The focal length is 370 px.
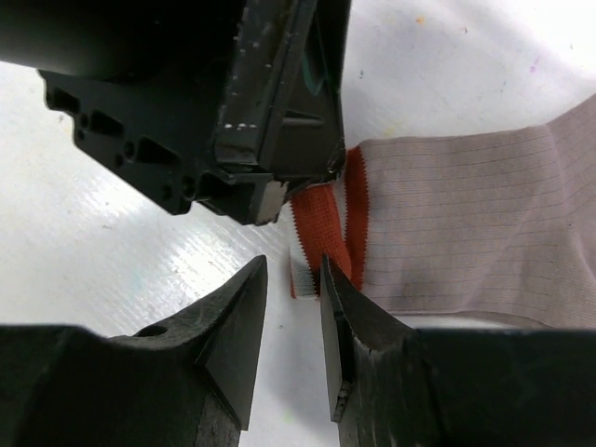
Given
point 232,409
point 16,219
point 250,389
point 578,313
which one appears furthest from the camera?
point 16,219

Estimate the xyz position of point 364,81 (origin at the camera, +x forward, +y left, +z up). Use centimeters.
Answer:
(17.6, -2.8, 6.7)

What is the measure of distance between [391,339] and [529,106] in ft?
0.503

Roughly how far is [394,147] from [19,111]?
0.191 metres

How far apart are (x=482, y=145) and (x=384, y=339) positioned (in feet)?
0.430

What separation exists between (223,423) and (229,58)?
7.2 centimetres

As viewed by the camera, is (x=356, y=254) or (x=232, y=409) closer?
(x=232, y=409)

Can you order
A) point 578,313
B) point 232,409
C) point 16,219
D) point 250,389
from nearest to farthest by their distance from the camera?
point 232,409
point 250,389
point 578,313
point 16,219

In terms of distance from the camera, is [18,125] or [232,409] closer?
[232,409]

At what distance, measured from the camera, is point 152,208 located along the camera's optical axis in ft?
0.584

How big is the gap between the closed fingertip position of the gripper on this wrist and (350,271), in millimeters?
29

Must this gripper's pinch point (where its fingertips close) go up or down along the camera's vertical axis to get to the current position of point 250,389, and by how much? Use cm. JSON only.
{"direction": "down", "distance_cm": 3.2}

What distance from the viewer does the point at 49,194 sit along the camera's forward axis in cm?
18.2

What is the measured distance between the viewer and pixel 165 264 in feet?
0.576

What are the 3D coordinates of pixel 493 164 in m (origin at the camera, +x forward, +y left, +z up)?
(0.167, -0.086, 0.026)

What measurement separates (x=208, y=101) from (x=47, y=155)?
169 mm

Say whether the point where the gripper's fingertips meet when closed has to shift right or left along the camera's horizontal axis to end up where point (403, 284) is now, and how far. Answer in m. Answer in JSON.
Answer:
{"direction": "right", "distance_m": 0.050}

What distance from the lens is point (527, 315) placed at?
0.532 ft

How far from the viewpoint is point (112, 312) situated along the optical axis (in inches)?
6.91

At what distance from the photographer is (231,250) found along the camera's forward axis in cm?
17.4

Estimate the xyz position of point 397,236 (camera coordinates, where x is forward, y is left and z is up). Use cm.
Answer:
(16.9, -4.2, -0.7)

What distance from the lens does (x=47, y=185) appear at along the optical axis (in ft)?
0.599

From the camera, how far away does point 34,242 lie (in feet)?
0.593

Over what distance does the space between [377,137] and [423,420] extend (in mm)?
156

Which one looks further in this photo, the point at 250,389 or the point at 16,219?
the point at 16,219

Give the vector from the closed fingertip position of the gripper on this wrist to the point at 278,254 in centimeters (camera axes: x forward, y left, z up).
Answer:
(2.3, 0.7, 0.3)

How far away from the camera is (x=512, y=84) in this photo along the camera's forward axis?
0.560 ft
